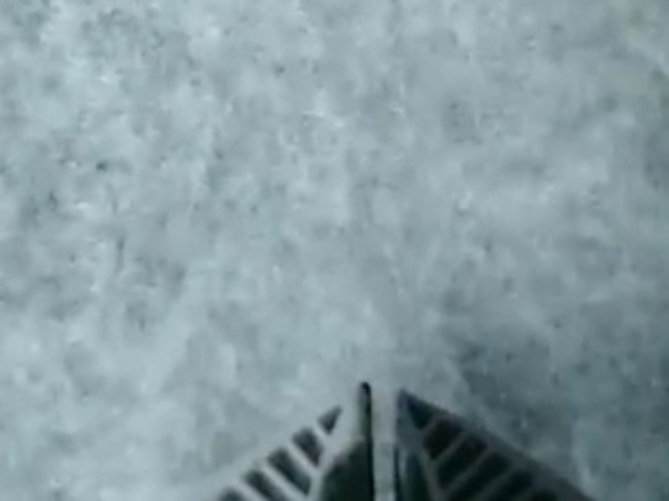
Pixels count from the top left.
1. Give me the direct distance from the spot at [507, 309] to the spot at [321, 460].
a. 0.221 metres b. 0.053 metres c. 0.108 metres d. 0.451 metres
b
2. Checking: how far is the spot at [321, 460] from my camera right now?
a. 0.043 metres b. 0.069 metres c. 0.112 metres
c
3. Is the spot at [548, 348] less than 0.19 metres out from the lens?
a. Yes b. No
a
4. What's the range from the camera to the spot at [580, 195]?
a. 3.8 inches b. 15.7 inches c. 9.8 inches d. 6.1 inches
d
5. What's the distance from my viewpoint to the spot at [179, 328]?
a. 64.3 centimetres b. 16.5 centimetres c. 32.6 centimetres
b
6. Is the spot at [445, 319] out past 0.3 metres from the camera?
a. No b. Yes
a
